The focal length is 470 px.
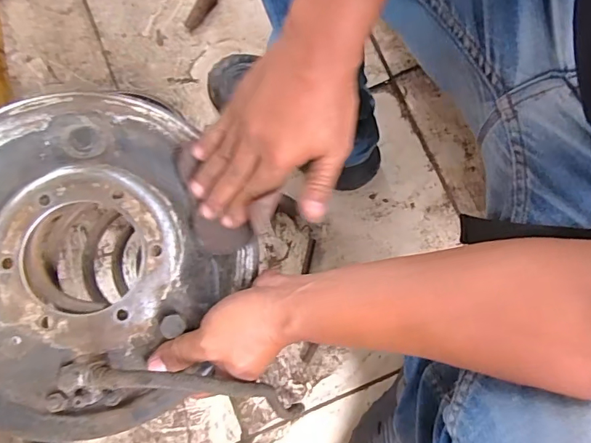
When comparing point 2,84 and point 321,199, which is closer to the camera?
point 321,199

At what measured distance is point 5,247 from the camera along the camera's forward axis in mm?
386

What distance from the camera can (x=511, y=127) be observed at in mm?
359

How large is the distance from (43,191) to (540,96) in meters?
0.396

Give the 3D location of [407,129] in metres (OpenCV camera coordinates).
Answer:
(0.175, -0.142, 0.717)

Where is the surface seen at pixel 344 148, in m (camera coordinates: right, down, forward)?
(0.037, -0.053, 0.342)

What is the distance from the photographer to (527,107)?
346mm

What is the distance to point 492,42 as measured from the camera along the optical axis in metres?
0.353

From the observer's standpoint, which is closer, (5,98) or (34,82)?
(5,98)

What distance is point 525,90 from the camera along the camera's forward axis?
34.5 centimetres

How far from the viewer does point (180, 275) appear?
15.45 inches

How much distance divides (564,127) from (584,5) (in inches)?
3.16

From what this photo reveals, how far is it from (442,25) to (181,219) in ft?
0.874

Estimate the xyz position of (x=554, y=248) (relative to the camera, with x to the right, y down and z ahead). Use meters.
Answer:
(0.151, 0.016, 0.263)

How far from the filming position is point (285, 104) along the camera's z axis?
0.327 metres

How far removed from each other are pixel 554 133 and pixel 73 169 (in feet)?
1.248

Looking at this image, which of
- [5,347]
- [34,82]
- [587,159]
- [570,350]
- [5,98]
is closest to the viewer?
[570,350]

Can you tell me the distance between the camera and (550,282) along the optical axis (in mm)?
246

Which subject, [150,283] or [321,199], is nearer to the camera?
[321,199]

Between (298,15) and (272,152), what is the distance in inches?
3.67

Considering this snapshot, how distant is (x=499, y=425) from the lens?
0.256 metres

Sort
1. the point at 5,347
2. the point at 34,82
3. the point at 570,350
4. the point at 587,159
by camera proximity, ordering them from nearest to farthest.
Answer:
1. the point at 570,350
2. the point at 587,159
3. the point at 5,347
4. the point at 34,82

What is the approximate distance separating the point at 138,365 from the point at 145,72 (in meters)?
0.540
